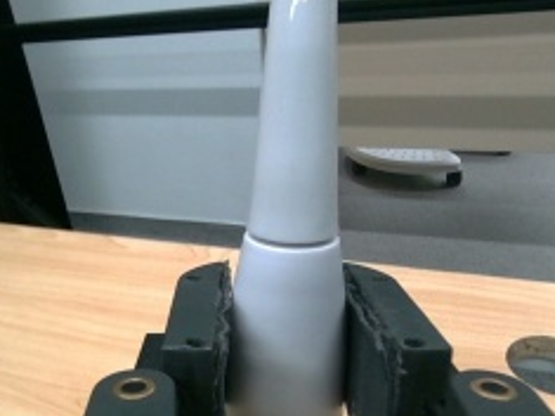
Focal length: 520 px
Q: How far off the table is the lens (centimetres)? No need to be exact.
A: The camera is at 23 cm.
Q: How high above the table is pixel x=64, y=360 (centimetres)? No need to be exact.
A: Its height is 0 cm.
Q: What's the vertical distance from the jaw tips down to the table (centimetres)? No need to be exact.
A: The tips are 16 cm up.
